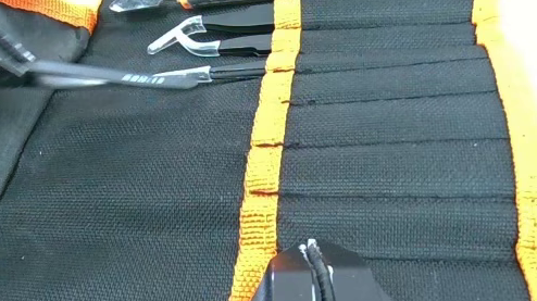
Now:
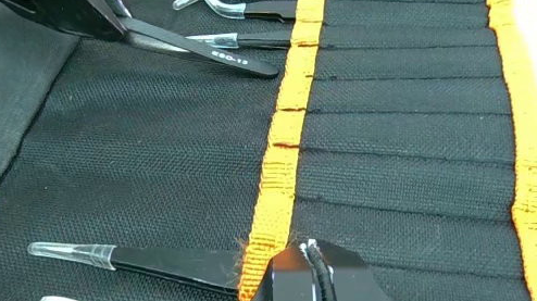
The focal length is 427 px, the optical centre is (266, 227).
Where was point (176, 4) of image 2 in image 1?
[151, 49]
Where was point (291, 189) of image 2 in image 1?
[273, 244]
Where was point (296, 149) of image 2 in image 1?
[275, 197]
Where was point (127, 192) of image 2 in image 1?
[101, 257]
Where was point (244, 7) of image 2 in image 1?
[218, 44]
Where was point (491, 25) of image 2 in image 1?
[480, 42]
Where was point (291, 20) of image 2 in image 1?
[267, 52]
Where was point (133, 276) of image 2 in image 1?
out of view
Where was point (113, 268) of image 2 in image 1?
out of view
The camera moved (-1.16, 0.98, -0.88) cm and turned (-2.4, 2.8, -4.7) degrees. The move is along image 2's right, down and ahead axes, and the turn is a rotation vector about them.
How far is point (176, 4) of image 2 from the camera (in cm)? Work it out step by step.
In image 1: (151, 49)
Lens distortion: small
Corrected for the turn = (151, 49) rotated by (2.4, -2.8, 4.7) degrees = (142, 15)
Parallax in x = 142 - 176 = -34 px
Pixels from centre = 142 - 266 = -124 px
Depth = (focal length · move right - pixels from centre · move ahead) / parallax = (427 · (-1.16) - (-124) · (-0.88)) / (-34) = (-495.32 - 109.12) / (-34) = -604.44 / (-34) = 17.8 cm
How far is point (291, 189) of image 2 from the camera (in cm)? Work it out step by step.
In image 1: (273, 244)
Lens distortion: small
Corrected for the turn = (273, 244) rotated by (2.4, -2.8, 4.7) degrees = (251, 226)
Parallax in x = 251 - 291 = -40 px
Pixels from centre = 251 - 266 = -15 px
Depth = (focal length · move right - pixels from centre · move ahead) / parallax = (427 · (-1.16) - (-15) · (-0.88)) / (-40) = (-495.32 - 13.2) / (-40) = -508.52 / (-40) = 12.7 cm
